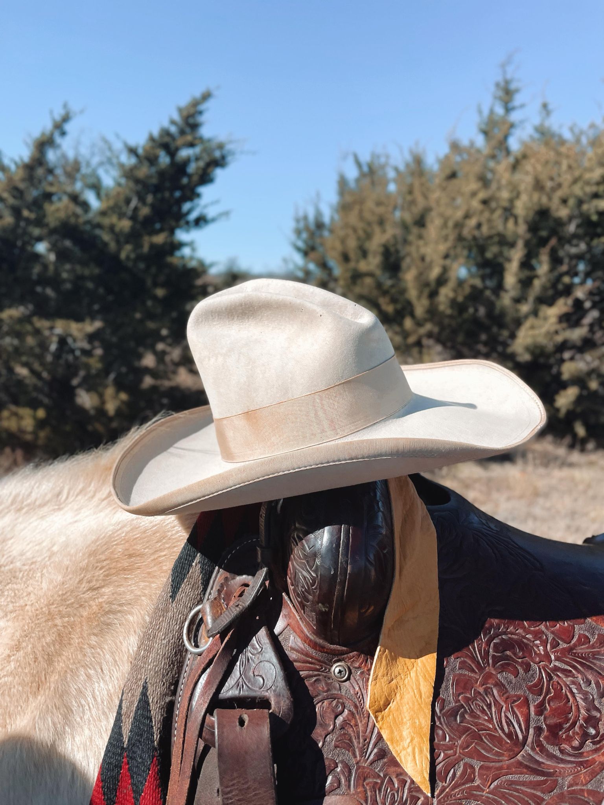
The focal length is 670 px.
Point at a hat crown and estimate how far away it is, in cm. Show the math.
Location: (280, 344)
Endpoints: (192, 352), (385, 332)
Apparent size = sqrt((385 - 192)^2 + (352 - 332)^2) = 194 px
Real size ≈ 16.8 cm
Distance from the camera = focal length * real size / apparent size = 670 * 16.8 / 194 = 58.0 cm
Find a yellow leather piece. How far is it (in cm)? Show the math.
Location: (407, 636)
Endpoints: (407, 477), (417, 784)
Apparent size = sqrt((417 - 407)^2 + (784 - 477)^2) = 307 px
Real size ≈ 25.6 cm
Distance from the camera = focal length * real size / apparent size = 670 * 25.6 / 307 = 55.9 cm
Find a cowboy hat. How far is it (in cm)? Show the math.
Location: (312, 405)
Endpoints: (125, 450), (524, 386)
Apparent size = sqrt((524 - 125)^2 + (450 - 386)^2) = 404 px
Real size ≈ 35.0 cm
Distance from the camera = focal length * real size / apparent size = 670 * 35.0 / 404 = 58.0 cm
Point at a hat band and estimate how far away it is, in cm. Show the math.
Location: (314, 414)
Endpoints: (219, 447), (407, 384)
Apparent size = sqrt((407 - 219)^2 + (447 - 384)^2) = 198 px
Real size ≈ 16.7 cm
Distance from the camera = focal length * real size / apparent size = 670 * 16.7 / 198 = 56.5 cm
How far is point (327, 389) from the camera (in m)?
0.56
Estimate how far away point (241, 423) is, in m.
0.58
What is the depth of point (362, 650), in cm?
56.6
